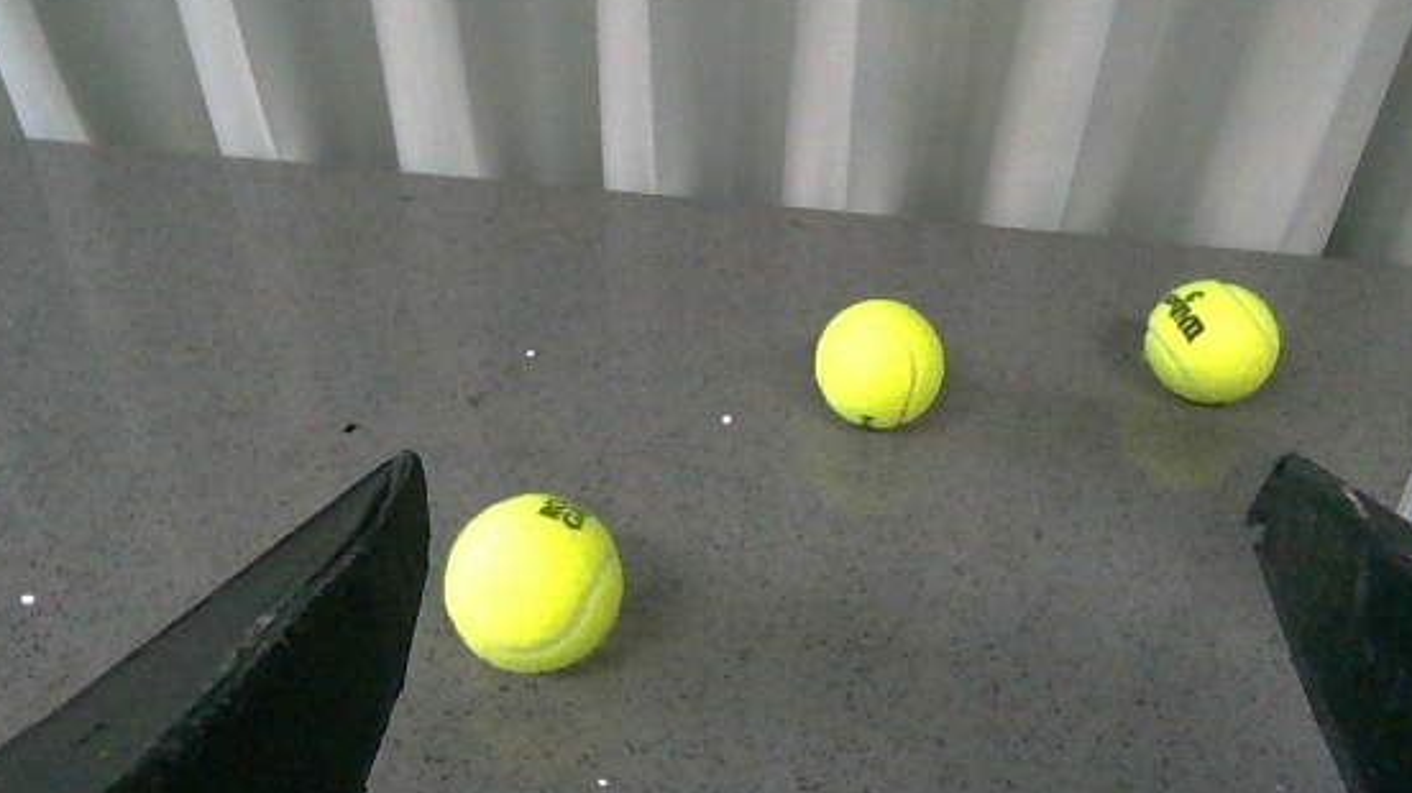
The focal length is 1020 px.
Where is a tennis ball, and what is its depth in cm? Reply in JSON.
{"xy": [535, 576], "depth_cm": 37.0}
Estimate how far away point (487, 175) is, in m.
0.773
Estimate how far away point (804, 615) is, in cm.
43.2
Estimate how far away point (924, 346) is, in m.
0.518
